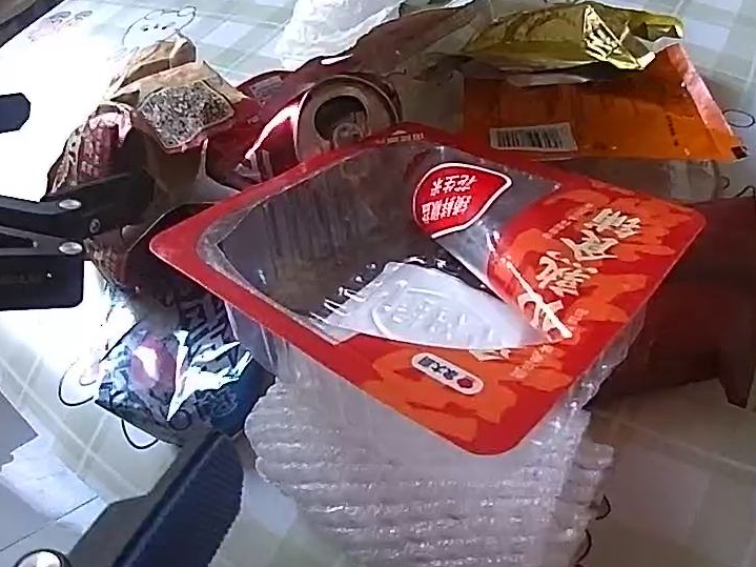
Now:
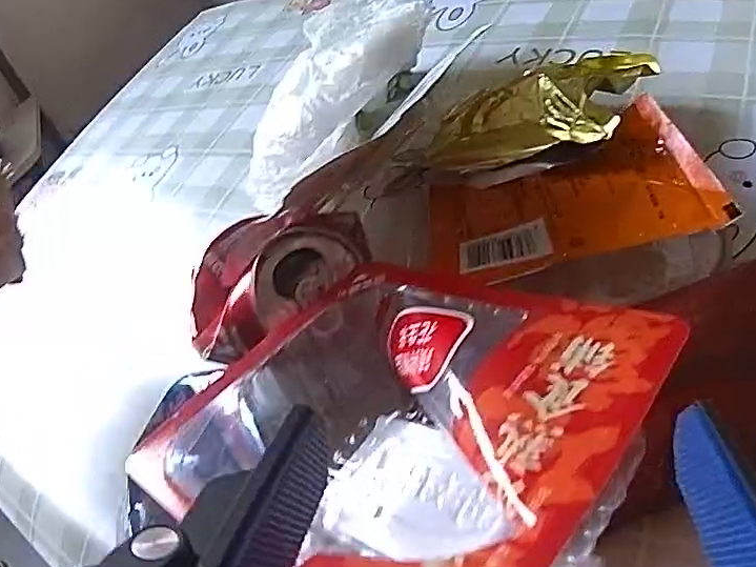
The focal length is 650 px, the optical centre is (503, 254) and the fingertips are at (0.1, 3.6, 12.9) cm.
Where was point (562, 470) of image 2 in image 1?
[597, 298]
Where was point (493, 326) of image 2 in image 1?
[530, 187]
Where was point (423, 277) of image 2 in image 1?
[460, 142]
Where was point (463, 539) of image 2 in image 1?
[504, 339]
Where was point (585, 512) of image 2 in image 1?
[619, 331]
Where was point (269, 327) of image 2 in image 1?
[302, 159]
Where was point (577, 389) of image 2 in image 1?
[608, 244]
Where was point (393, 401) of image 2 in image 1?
[403, 251]
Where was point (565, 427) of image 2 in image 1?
[598, 268]
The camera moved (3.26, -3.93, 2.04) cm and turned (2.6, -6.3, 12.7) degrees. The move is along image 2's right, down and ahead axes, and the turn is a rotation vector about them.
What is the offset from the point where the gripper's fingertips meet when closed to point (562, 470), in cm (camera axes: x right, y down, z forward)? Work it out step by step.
Same point in image 1: (597, 298)
Lens distortion: small
Without the rotation = (597, 298) rotated by (-2.6, 6.3, -12.7) degrees = (682, 298)
Shift in y = 298 - 470 = -172 px
Pixels from centre = 298 - 254 = 44 px
Depth = (focal length * move down - pixels from centre * move ahead) / shift = (650 * (-3.93) - 44 * 2.04) / (-172) = (-2554.5 - 89.76) / (-172) = -2644.26 / (-172) = 15.4 cm
Right of the camera ≈ 1.4 cm
Down from the camera ≈ 5.3 cm
Offset = (right, down, depth) - fingertips = (1.4, 5.3, 15.4) - (0.1, 3.6, 12.9) = (1.3, 1.7, 2.5) cm
Would the fingertips close on that exact spot? no
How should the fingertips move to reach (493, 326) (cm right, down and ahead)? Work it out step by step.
Same point in image 1: (530, 187)
Lens distortion: small
Without the rotation = (530, 187) rotated by (-2.6, 6.3, -12.7) degrees = (589, 204)
Shift in y = 204 - 326 = -122 px
Pixels from centre = 204 - 254 = -50 px
Depth = (focal length * move down - pixels from centre * move ahead) / shift = (650 * (-3.93) - (-50) * 2.04) / (-122) = (-2554.5 - (-102)) / (-122) = -2452.5 / (-122) = 20.1 cm
Right of the camera = (x - centre x) * depth / focal length = (493 - 503) * 20.1 / 650 = -0.3 cm
Down from the camera = (y - centre y) * depth / focal length = (326 - 254) * 20.1 / 650 = 2.2 cm
Offset = (right, down, depth) - fingertips = (-0.3, 2.2, 20.1) - (0.1, 3.6, 12.9) = (-0.4, -1.4, 7.2) cm
Would the fingertips close on that exact spot? no
